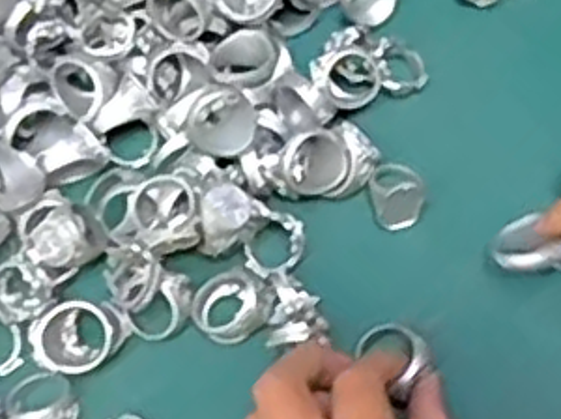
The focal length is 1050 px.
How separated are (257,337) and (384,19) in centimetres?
13.9

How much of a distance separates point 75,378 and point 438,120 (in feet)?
0.549

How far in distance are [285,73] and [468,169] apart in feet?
0.263

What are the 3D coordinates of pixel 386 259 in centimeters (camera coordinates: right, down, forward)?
(4.0, 1.9, 39.7)

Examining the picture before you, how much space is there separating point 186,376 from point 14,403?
6.2 cm

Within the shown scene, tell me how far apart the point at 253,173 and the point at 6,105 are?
0.101 metres

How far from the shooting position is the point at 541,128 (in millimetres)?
407

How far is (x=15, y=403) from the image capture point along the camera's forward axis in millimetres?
393

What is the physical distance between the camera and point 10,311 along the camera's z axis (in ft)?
1.304

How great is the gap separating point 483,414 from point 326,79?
0.138 metres

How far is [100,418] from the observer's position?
0.391 m

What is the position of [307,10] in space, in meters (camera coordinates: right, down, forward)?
(0.011, -0.082, 0.434)

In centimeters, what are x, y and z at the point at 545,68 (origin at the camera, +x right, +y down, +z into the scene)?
(10.7, -5.7, 41.8)

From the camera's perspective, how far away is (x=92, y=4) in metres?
0.419

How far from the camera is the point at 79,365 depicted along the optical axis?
39.0cm

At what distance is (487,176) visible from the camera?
402mm

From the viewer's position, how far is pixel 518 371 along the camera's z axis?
1.244 ft

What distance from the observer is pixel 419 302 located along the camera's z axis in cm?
39.3
